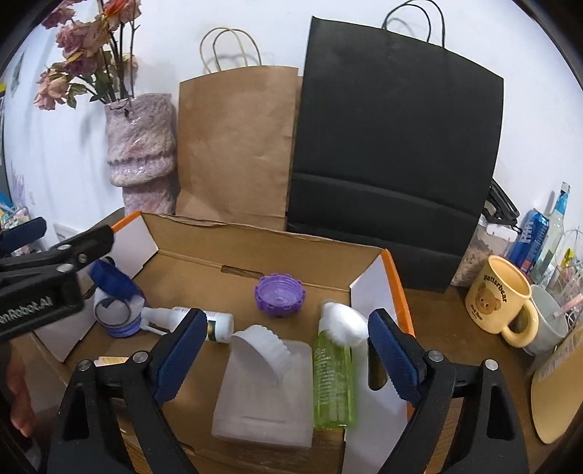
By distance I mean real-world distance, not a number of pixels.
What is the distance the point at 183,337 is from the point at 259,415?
0.243ft

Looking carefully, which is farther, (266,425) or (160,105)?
(160,105)

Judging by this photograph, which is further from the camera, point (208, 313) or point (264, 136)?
point (264, 136)

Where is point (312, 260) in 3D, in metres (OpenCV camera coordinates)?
(0.027, 0.015, 0.250)

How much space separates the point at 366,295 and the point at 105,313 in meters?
0.28

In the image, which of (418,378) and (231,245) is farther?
(231,245)

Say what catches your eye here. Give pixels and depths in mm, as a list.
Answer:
- white cap (344, 321): 180 mm
- green bottle (333, 383): 138 mm
- box (204, 266): 280 mm

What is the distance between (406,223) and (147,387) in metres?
0.28

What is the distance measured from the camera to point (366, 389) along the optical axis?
0.452 feet

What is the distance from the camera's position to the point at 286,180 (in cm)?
28.7

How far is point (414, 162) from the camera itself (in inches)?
8.08

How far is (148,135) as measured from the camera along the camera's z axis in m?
0.26

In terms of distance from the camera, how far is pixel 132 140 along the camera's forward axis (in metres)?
0.24

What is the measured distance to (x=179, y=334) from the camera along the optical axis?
0.08m

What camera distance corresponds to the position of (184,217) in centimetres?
25.6

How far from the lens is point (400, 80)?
164 millimetres

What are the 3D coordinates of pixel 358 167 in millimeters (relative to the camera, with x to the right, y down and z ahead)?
(76, -87, 224)

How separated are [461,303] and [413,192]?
18.7 cm
